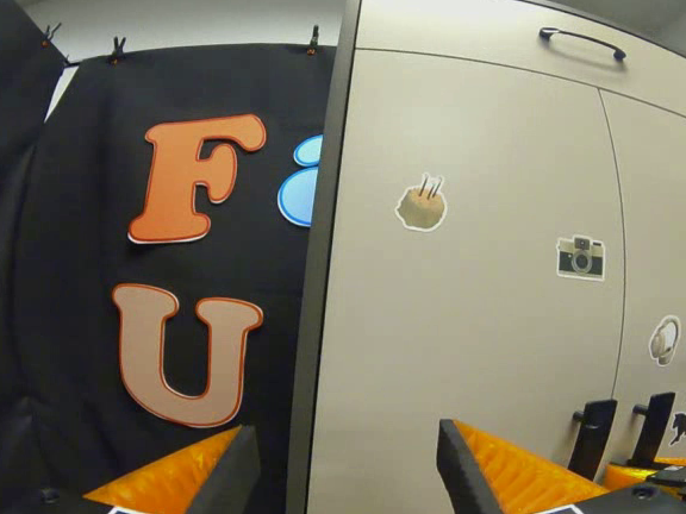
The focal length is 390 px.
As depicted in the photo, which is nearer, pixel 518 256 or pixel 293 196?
pixel 518 256

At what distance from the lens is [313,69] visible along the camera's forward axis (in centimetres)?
79.4

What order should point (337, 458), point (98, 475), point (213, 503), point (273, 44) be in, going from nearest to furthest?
point (213, 503), point (337, 458), point (98, 475), point (273, 44)

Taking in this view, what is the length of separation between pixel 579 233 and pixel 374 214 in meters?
0.176

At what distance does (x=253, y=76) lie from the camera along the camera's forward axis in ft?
2.577

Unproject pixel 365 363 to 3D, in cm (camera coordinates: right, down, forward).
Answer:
(1.6, 8.8, 26.7)

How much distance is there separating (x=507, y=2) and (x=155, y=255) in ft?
2.489

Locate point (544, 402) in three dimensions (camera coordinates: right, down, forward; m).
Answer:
(0.160, 0.132, 0.252)

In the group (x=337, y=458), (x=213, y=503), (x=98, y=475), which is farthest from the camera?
(x=98, y=475)

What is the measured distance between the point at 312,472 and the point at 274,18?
1499mm

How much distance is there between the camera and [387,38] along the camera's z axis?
325mm

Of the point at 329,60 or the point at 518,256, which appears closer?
the point at 518,256

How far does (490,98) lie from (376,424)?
331 millimetres

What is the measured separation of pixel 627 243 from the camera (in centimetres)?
27.1

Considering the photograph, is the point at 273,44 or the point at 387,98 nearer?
the point at 387,98

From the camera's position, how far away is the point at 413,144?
29.7 centimetres

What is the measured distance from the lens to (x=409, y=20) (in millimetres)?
331

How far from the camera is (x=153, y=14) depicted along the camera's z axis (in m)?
1.157

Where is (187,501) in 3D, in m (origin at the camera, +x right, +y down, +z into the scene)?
(-0.046, 0.082, 0.083)

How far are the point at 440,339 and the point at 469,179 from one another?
0.478 feet

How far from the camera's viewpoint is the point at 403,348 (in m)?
0.267

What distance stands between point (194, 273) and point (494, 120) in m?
0.587

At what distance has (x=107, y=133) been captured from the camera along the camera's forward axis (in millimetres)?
740
